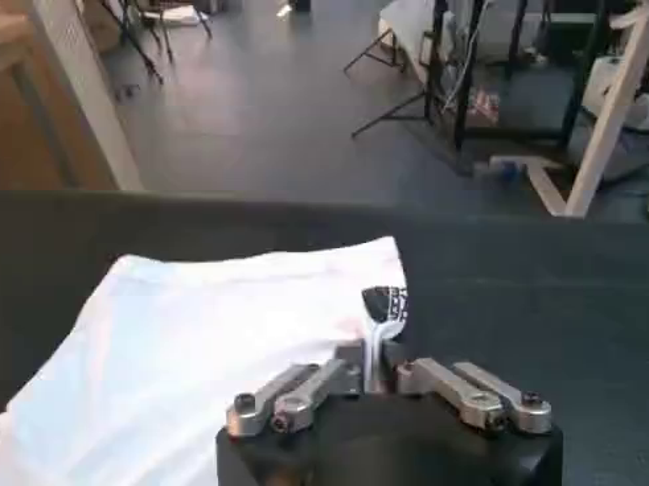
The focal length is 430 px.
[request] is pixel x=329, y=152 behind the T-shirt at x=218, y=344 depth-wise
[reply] yes
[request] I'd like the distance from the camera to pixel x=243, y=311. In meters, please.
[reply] 0.233 m
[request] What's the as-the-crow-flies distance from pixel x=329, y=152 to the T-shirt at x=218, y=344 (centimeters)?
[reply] 193.5 cm
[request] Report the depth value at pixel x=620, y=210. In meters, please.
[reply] 1.599 m
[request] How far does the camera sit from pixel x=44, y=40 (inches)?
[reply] 29.8 in
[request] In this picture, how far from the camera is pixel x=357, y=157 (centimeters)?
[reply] 202.7 cm
